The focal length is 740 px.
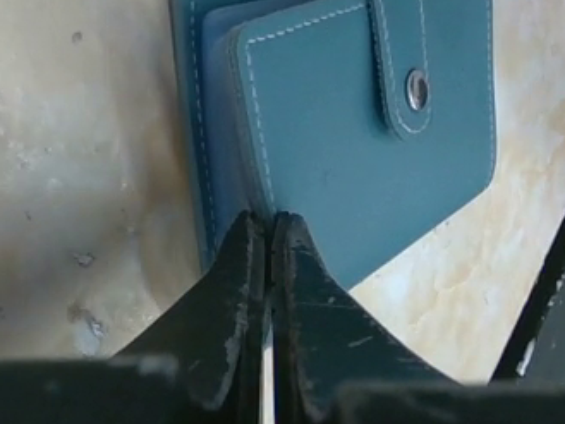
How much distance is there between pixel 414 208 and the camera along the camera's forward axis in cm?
18.9

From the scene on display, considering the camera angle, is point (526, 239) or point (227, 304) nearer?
point (227, 304)

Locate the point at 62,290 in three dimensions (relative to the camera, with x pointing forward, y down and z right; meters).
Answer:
(0.136, 0.014, -0.040)

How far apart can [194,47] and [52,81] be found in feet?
0.101

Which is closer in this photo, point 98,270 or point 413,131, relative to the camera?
point 98,270

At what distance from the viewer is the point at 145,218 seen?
14.8cm

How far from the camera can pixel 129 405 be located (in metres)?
0.033

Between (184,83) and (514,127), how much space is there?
0.563 feet

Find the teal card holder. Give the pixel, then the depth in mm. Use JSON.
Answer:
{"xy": [337, 145], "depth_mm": 159}

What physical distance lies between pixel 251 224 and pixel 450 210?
8.5 cm

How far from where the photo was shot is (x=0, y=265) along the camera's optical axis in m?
0.125

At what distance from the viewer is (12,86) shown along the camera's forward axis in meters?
0.121

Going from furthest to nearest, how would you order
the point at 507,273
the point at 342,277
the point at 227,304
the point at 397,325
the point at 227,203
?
1. the point at 507,273
2. the point at 397,325
3. the point at 342,277
4. the point at 227,203
5. the point at 227,304

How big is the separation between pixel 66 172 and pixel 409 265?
129 mm

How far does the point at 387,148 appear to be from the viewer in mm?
175

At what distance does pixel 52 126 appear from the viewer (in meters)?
0.128

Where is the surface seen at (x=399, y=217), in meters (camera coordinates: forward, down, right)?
(0.184, 0.001, 0.029)

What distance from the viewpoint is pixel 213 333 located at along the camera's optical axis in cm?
8.7
